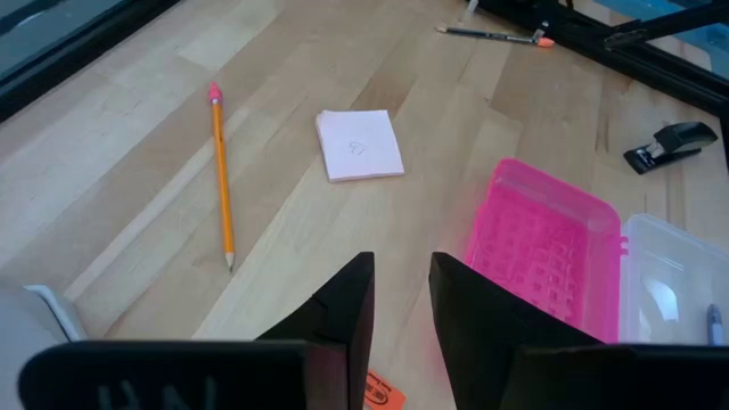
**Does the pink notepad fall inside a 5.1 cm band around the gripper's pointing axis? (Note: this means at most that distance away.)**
yes

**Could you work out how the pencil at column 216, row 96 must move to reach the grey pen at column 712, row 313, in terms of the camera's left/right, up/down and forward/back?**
right by 48.8 cm; down by 21.5 cm; back by 0.8 cm

